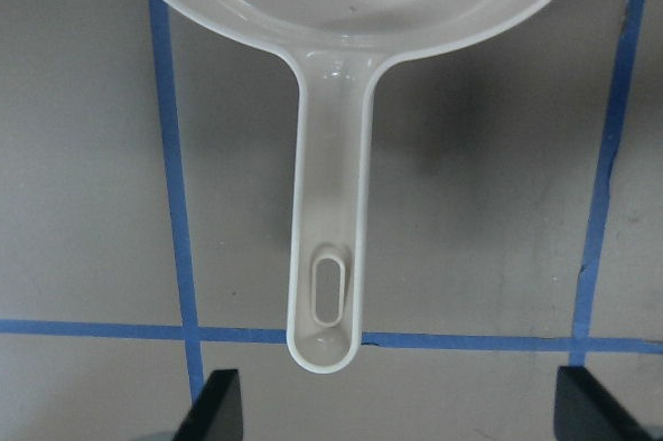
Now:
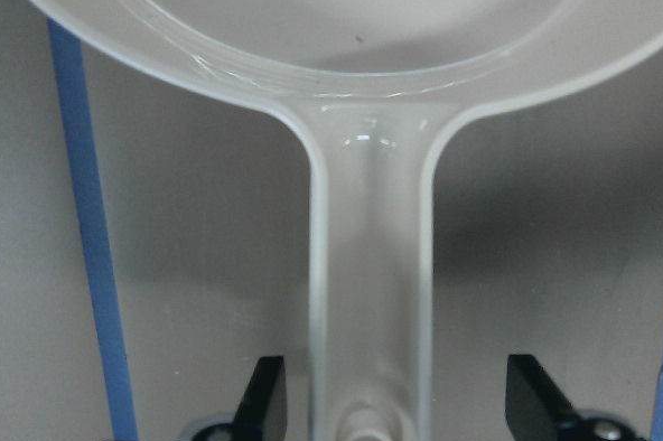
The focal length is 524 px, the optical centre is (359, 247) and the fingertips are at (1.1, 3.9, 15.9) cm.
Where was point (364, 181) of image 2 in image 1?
[334, 102]
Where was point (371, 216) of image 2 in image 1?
[337, 124]
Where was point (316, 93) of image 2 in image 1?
[309, 43]
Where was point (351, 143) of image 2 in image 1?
[327, 78]
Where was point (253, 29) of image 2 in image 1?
out of view
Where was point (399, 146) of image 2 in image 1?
[355, 79]
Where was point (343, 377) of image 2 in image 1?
[316, 225]
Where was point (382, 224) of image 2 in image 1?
[341, 129]
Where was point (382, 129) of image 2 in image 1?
[345, 68]
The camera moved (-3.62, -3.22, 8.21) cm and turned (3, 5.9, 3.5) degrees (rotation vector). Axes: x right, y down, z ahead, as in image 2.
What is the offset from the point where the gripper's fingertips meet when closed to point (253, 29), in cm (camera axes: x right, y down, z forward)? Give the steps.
Match in image 1: out of view, so can't triangulate
Estimated depth ≈ 17.8 cm
Right of the camera = (x - centre x) · depth / focal length = (253 - 359) · 17.8 / 524 = -3.6 cm
Down from the camera = (y - centre y) · depth / focal length = (29 - 247) · 17.8 / 524 = -7.4 cm
Offset = (right, down, depth) - fingertips = (-3.6, -7.4, 17.8) - (1.1, 3.9, 15.9) = (-4.7, -11.3, 1.9) cm
Would the fingertips close on that exact spot? no
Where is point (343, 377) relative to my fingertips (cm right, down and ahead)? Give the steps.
Match in image 1: (316, 225)
Lens distortion: small
With the camera's turn undone = (316, 225) rotated by (-3, -5.9, -3.5) degrees = (261, 257)
Parallax in y = 257 - 377 = -120 px
Pixels from centre = 257 - 247 = 10 px
Depth = (focal length · move down - pixels from centre · move ahead) / parallax = (524 · (-3.22) - 10 · 8.21) / (-120) = (-1687.28 - 82.1) / (-120) = -1769.38 / (-120) = 14.7 cm
Right of the camera = (x - centre x) · depth / focal length = (343 - 359) · 14.7 / 524 = -0.4 cm
Down from the camera = (y - centre y) · depth / focal length = (377 - 247) · 14.7 / 524 = 3.6 cm
Offset = (right, down, depth) - fingertips = (-0.4, 3.6, 14.7) - (1.1, 3.9, 15.9) = (-1.5, -0.3, -1.2) cm
Would the fingertips close on that exact spot? yes
